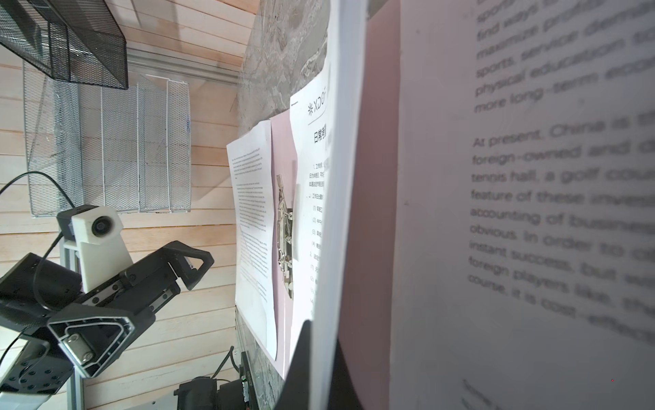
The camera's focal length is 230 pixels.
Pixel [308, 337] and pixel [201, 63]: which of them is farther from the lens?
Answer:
My answer is pixel [201, 63].
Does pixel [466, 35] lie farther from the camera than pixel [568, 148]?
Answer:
yes
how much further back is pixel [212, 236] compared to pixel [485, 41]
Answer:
69.5 cm more distance.
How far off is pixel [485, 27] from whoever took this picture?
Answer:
About 7.7 cm from the camera.
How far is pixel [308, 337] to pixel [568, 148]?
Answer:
roughly 9.2 cm
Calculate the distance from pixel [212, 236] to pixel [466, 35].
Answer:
Looks like 81.0 cm.
